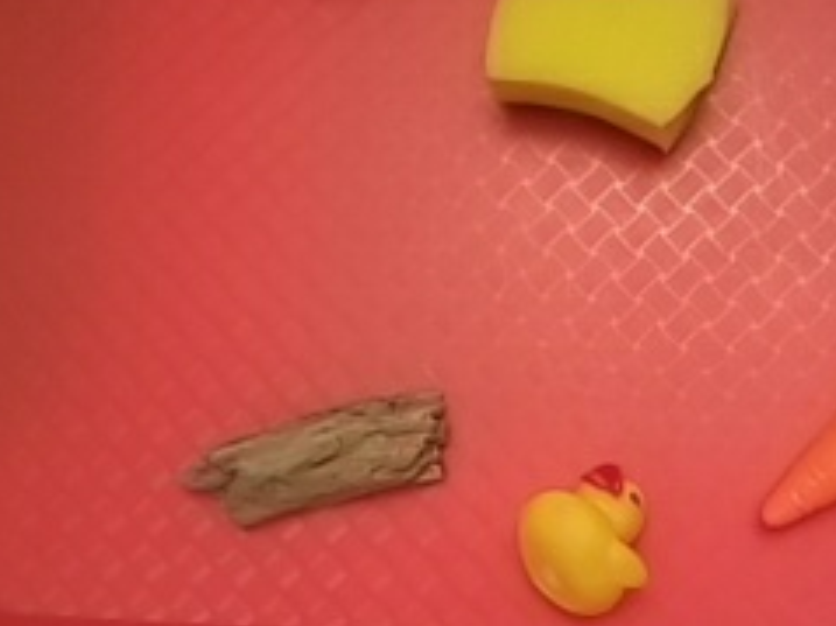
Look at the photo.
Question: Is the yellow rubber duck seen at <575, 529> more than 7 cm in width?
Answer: no

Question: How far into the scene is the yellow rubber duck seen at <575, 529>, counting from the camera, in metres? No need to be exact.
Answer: About 0.28 m.

